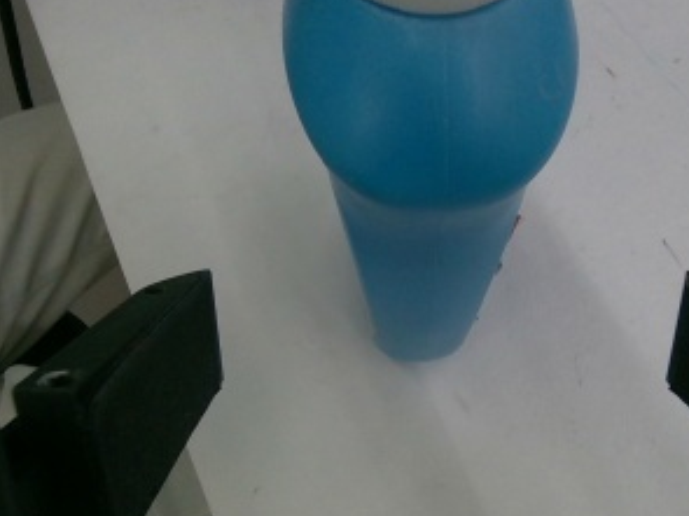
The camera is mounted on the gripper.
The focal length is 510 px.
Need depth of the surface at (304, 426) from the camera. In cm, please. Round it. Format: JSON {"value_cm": 22}
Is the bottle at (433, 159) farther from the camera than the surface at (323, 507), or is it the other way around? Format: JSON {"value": "surface at (323, 507)"}
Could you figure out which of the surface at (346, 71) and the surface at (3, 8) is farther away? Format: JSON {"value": "surface at (3, 8)"}
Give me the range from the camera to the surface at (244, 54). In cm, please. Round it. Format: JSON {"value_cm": 30}
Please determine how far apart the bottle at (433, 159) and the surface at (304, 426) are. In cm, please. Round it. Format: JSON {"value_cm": 17}
